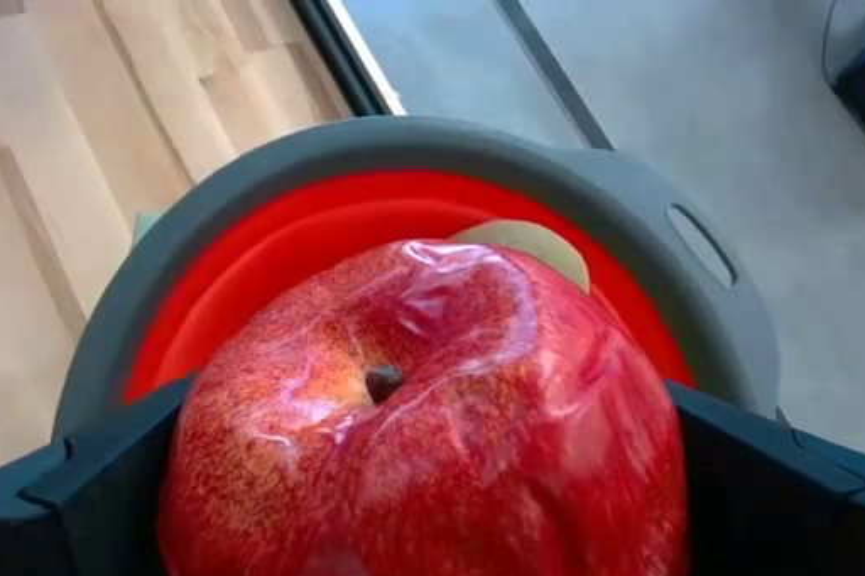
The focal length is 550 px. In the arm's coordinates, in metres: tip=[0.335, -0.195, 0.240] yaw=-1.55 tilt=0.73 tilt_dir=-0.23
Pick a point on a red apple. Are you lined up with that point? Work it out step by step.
Red apple: at (426, 441)
Where the gripper would land if lowered vertically: (426, 393)
Gap right in the picture: about -0.012 m
Gap up in the picture: about -0.014 m
Picture right, in the arm's axes = (cos(yaw), sin(yaw)) = (cos(-1.55), sin(-1.55)) = (0.021, -1.000)
Picture up, in the arm's axes = (-sin(yaw), cos(yaw)) = (1.000, 0.021)
Move = gap right * picture right + gap up * picture up = -0.012 * (0.021, -1.000) + (-0.014) * (1.000, 0.021) = (-0.014, 0.012) m
Goal = tip + move = (0.335, -0.195) + (-0.014, 0.012) = (0.321, -0.183) m
Distance to move = sqrt((-0.014)^2 + 0.012^2) = 0.018 m
Lined up (within 0.02 m)? 0.018 < 0.02, so yes
